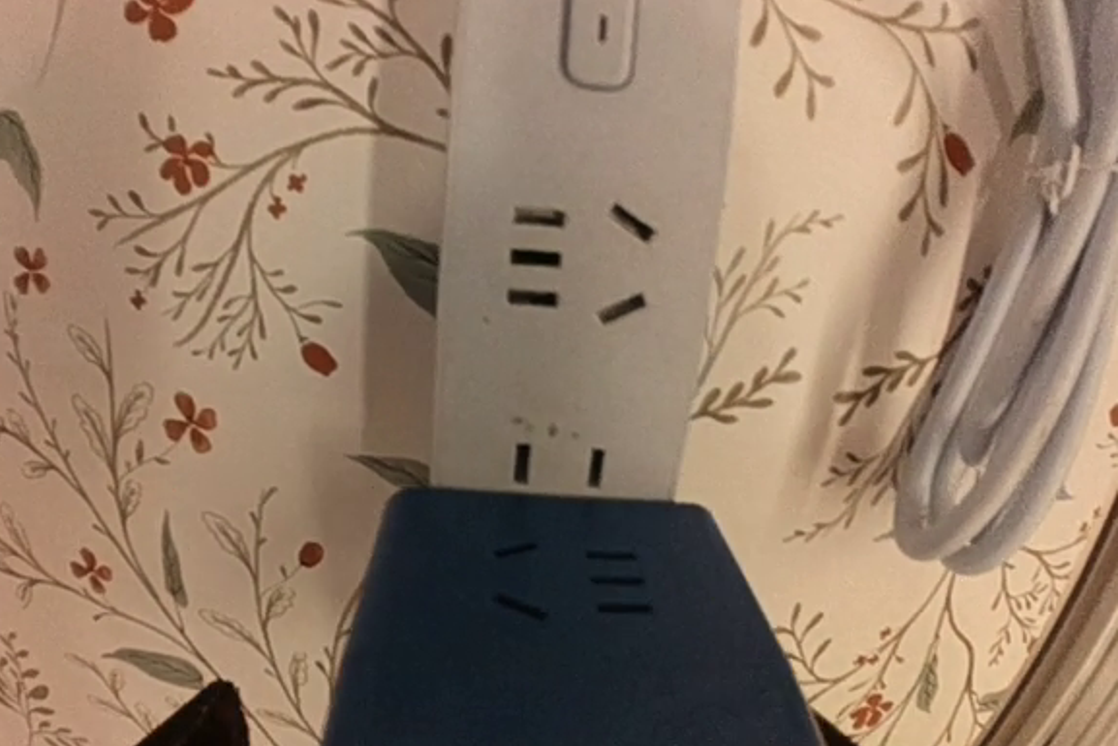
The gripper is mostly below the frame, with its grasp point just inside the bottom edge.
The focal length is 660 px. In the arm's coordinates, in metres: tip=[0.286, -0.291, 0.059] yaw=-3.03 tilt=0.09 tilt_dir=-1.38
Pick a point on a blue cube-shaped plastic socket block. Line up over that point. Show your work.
Blue cube-shaped plastic socket block: at (568, 684)
Going straight down, the gripper lands at: (497, 531)
Gap right in the image ≈ 0.009 m
Gap up in the image ≈ 0.025 m (measured parallel to the ground, though from here the point appears below the landing spot)
Image right, in the arm's axes = (cos(yaw), sin(yaw)) = (cos(-3.03), sin(-3.03)) = (-0.994, -0.111)
Image up, in the arm's axes = (-sin(yaw), cos(yaw)) = (0.111, -0.994)
Move = gap right × image right + gap up × image up = 0.009 × (-0.994, -0.111) + 0.025 × (0.111, -0.994) = (-0.006, -0.026) m
Target = tip + move = (0.286, -0.291) + (-0.006, -0.026) = (0.280, -0.317) m
Length of the move = √((-0.006)² + (-0.026)²) = 0.027 m
Lined up before the move (within 0.02 m)? 0.027 ≥ 0.02, so no
